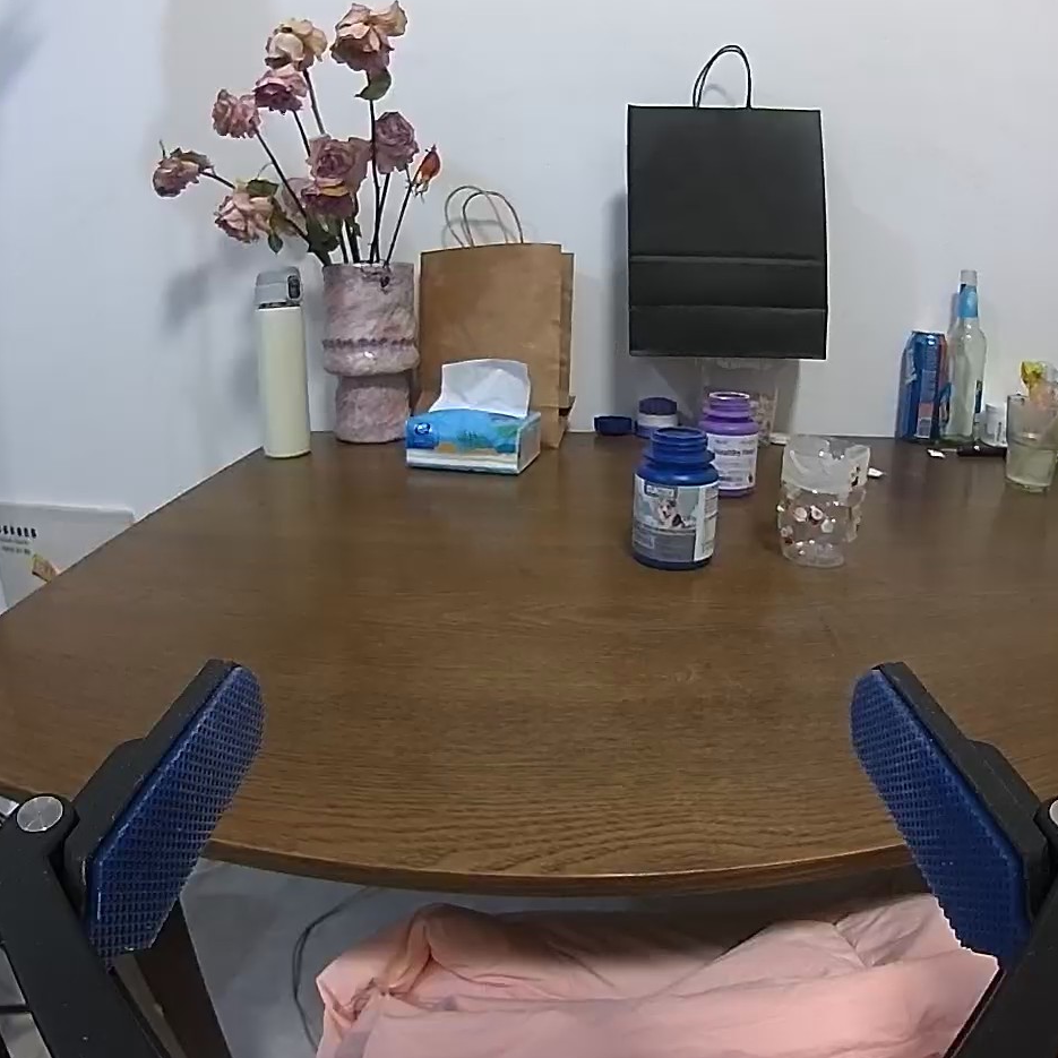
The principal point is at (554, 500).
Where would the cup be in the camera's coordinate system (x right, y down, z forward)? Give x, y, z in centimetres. (19.7, 2.8, 48.8)
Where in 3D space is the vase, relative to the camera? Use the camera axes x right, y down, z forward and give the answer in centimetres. (-23.9, -13.1, 85.8)
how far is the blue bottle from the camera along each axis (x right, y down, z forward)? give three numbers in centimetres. (8.5, 2.5, 49.0)
